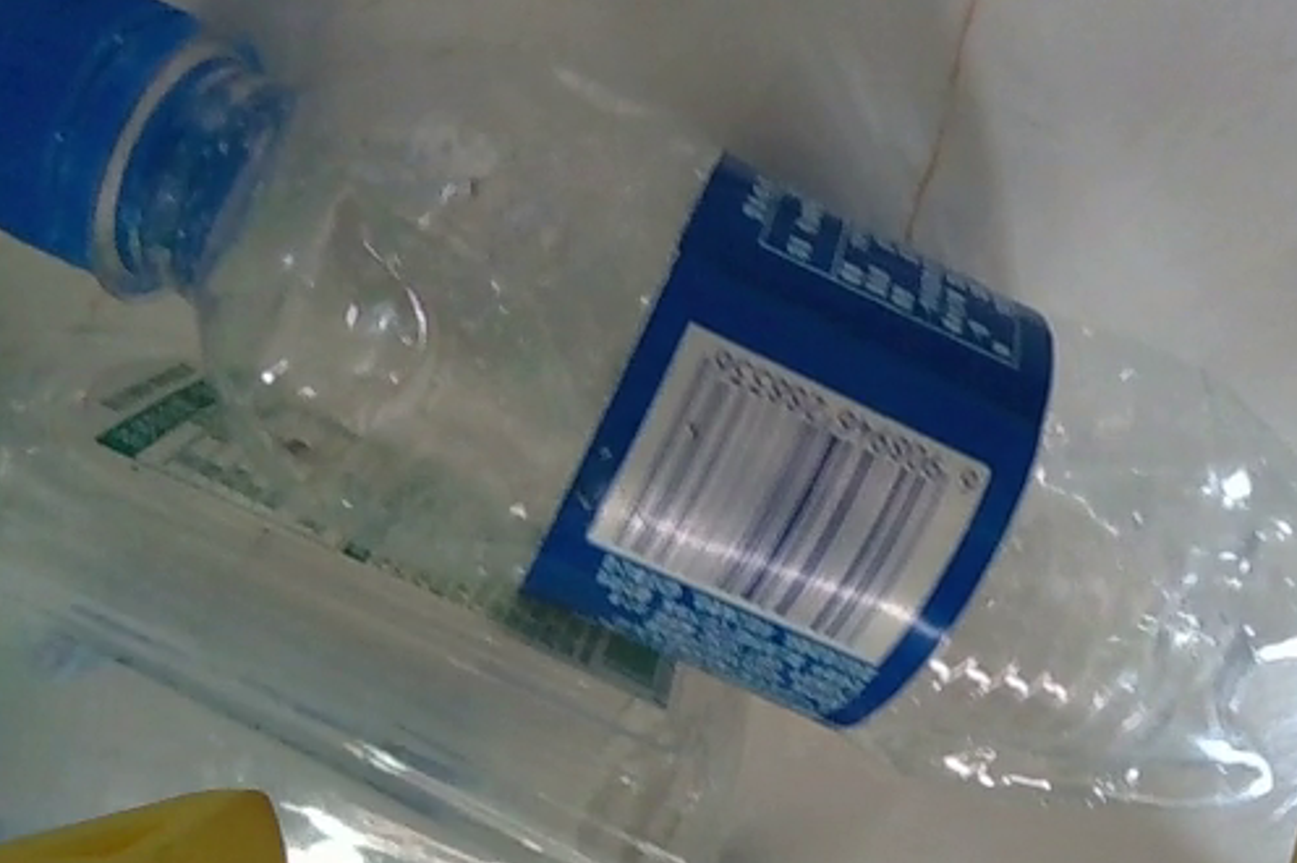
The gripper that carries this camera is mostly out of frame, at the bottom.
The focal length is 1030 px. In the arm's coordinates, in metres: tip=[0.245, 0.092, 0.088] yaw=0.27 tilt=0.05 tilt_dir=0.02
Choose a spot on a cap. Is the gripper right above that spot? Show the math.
Cap: pixel (53, 61)
Going straight down, the gripper lands at: (782, 697)
Error right in the picture ≈ -0.072 m
Error up in the picture ≈ 0.062 m
Picture right, in the arm's axes = (cos(yaw), sin(yaw)) = (cos(0.27), sin(0.27)) = (0.964, 0.267)
Picture up, in the arm's axes = (-sin(yaw), cos(yaw)) = (-0.267, 0.964)
Move = error right · picture right + error up · picture up = -0.072 · (0.964, 0.267) + 0.062 · (-0.267, 0.964) = (-0.086, 0.041) m
Goal = tip + move = (0.245, 0.092) + (-0.086, 0.041) = (0.159, 0.133) m
Distance to move = √((-0.086)² + 0.041²) = 0.095 m
Lined up (within 0.02 m)? 0.095 ≥ 0.02, so no
